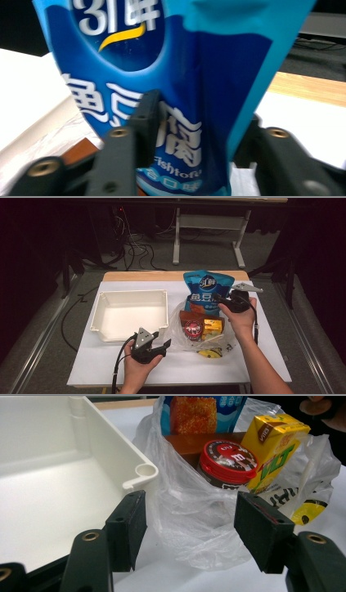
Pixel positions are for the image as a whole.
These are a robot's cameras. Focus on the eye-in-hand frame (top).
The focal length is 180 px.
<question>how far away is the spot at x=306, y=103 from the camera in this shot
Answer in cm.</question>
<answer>Estimated at 29.0 centimeters.</answer>
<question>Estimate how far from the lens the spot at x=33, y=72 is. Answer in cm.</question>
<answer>Somewhere near 37.8 centimeters.</answer>
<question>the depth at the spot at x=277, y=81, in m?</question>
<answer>Maybe 0.355 meters.</answer>
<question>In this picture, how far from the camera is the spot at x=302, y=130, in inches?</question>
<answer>Approximately 10.0 inches.</answer>
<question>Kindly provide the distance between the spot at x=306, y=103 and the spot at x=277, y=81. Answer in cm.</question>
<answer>I get 7.8 centimeters.</answer>
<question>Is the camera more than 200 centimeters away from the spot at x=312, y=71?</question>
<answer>no</answer>
